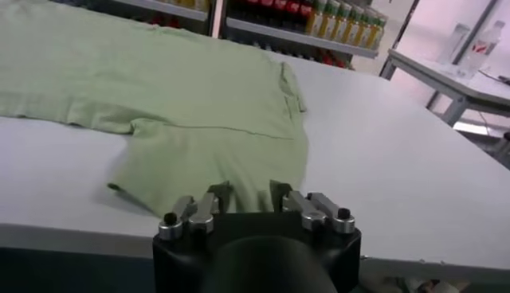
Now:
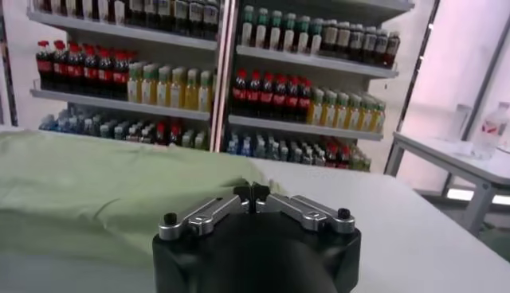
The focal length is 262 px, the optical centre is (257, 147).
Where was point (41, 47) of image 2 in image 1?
out of view
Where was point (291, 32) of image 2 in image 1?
out of view
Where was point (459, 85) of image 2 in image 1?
[464, 8]
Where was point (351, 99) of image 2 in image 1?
[353, 11]
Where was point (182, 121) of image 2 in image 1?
[177, 19]
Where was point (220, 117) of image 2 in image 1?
[218, 18]
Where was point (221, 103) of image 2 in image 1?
[219, 3]
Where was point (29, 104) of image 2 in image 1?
out of view
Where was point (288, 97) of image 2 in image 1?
[289, 2]
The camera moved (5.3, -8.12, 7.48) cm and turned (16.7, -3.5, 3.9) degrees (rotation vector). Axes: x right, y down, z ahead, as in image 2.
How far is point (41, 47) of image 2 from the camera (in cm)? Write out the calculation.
In image 1: out of view, so can't triangulate
Estimated depth: about 123.9 cm
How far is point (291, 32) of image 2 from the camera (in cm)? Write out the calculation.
In image 1: out of view, so can't triangulate
Estimated depth: about 133.0 cm
